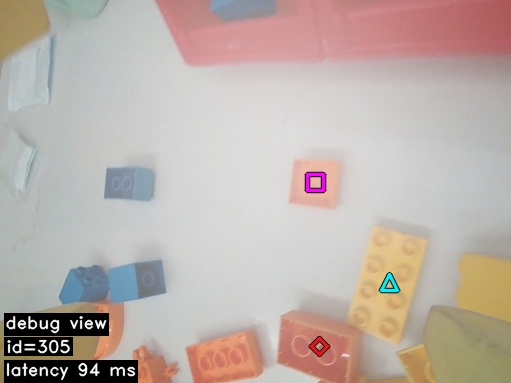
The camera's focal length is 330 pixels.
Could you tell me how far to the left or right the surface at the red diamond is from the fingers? The off-center distance of the surface at the red diamond from the gripper centerline is 36 mm to the right.
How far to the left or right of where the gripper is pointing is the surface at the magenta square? Taken left-right from the claw, the surface at the magenta square is located 36 mm to the right.
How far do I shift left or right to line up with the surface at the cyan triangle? The side-to-side move that centers the gripper on the surface at the cyan triangle is 75 mm to the right.
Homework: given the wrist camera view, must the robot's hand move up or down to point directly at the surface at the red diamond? As shown by the wrist cam, the gripper reaches the surface at the red diamond in aim by moving down.
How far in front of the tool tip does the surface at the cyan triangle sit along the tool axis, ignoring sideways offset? Depth-wise, along the approach, the surface at the cyan triangle lies in front of the fingers by 82 mm.
